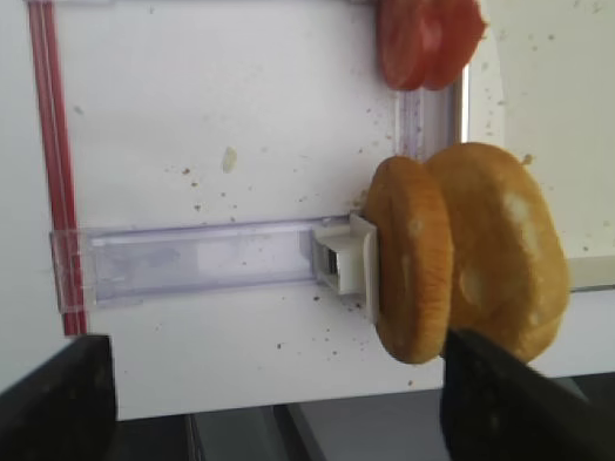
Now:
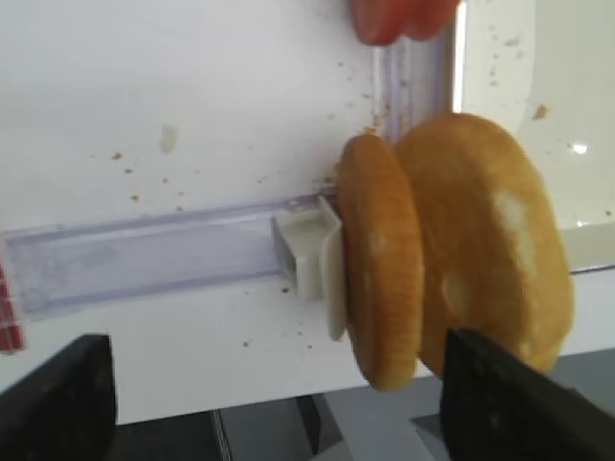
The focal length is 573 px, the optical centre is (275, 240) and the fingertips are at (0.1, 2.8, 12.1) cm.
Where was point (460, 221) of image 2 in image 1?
[474, 223]
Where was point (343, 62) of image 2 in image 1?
[371, 109]
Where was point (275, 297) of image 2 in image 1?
[307, 304]
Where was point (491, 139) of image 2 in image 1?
[497, 156]
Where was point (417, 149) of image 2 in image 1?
[437, 169]
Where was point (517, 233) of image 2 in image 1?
[523, 224]
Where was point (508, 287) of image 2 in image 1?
[517, 269]
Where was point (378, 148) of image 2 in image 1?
[410, 162]
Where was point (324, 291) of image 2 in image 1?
[362, 281]
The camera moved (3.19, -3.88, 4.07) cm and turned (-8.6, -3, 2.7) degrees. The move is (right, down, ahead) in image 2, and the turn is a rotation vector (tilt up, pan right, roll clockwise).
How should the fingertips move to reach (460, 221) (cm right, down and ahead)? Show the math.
Same point in image 1: (474, 223)
Lens distortion: small
With the camera's turn undone = (474, 223) rotated by (8.6, 3, -2.7) degrees = (509, 124)
Disparity in y = 124 - 221 = -97 px
Pixels from centre = 124 - 240 = -116 px
Depth = (focal length · move down - pixels from centre · move ahead) / disparity = (573 · (-3.88) - (-116) · 4.07) / (-97) = (-2223.24 - (-472.12)) / (-97) = -1751.12 / (-97) = 18.1 cm
Right of the camera = (x - centre x) · depth / focal length = (460 - 275) · 18.1 / 573 = 5.8 cm
Down from the camera = (y - centre y) · depth / focal length = (221 - 240) · 18.1 / 573 = -0.6 cm
Offset = (right, down, depth) - fingertips = (5.8, -0.6, 18.1) - (0.1, 2.8, 12.1) = (5.7, -3.4, 6.0) cm
Would the fingertips close on that exact spot? no
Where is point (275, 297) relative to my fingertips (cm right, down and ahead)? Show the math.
Same point in image 1: (307, 304)
Lens distortion: small
With the camera's turn undone = (307, 304) rotated by (8.6, 3, -2.7) degrees = (338, 216)
Disparity in y = 216 - 297 = -81 px
Pixels from centre = 216 - 240 = -24 px
Depth = (focal length · move down - pixels from centre · move ahead) / disparity = (573 · (-3.88) - (-24) · 4.07) / (-81) = (-2223.24 - (-97.68)) / (-81) = -2125.56 / (-81) = 26.2 cm
Right of the camera = (x - centre x) · depth / focal length = (275 - 275) · 26.2 / 573 = 0.0 cm
Down from the camera = (y - centre y) · depth / focal length = (297 - 240) · 26.2 / 573 = 2.6 cm
Offset = (right, down, depth) - fingertips = (0.0, 2.6, 26.2) - (0.1, 2.8, 12.1) = (-0.1, -0.2, 14.1) cm
Would the fingertips close on that exact spot? no
